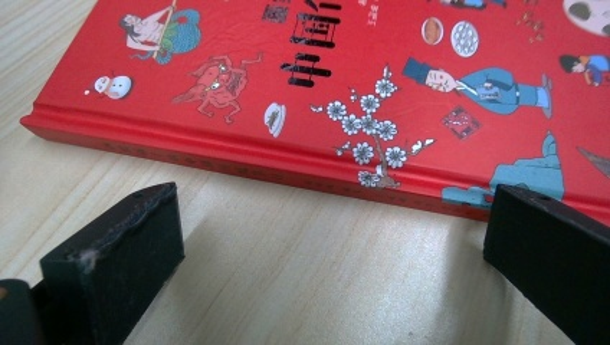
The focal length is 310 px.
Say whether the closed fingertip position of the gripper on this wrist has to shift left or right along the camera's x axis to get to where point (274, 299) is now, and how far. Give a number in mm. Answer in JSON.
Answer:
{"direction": "left", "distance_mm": 18}

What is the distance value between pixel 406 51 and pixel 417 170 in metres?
0.050

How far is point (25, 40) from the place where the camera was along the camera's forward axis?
13.7 centimetres

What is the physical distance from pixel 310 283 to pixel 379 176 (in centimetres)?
3.9

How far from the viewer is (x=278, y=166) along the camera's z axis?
0.099 m

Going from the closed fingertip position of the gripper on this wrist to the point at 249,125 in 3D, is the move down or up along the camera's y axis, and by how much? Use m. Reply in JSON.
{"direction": "up", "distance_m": 0.023}

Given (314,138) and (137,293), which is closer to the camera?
(137,293)

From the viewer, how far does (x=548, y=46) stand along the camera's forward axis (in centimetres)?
11.6

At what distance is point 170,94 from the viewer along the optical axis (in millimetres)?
104

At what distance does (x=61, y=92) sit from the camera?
11.0cm

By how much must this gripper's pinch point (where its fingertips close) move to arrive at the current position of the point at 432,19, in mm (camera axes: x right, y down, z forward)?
(40, -67, 8)

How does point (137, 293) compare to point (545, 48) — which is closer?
point (137, 293)

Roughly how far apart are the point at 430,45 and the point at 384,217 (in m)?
0.068

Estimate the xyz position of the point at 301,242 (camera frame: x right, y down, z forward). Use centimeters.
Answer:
(-0.1, 2.2, 9.7)

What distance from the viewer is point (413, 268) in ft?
0.305

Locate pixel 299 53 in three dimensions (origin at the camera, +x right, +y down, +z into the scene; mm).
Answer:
(-2, -44, 115)

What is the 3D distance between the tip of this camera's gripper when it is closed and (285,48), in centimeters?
5.7

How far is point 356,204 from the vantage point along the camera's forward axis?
102 mm

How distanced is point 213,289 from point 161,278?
0.021 meters

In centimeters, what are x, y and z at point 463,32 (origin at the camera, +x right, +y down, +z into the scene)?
(6.1, -5.4, 11.9)

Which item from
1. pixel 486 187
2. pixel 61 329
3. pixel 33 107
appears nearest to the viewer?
pixel 61 329

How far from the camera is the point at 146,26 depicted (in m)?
0.113

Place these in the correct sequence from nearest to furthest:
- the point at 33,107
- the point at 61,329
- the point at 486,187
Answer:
the point at 61,329, the point at 486,187, the point at 33,107

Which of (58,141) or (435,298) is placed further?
(58,141)

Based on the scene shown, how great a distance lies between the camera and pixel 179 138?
10.3 centimetres

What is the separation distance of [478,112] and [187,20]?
0.106 metres
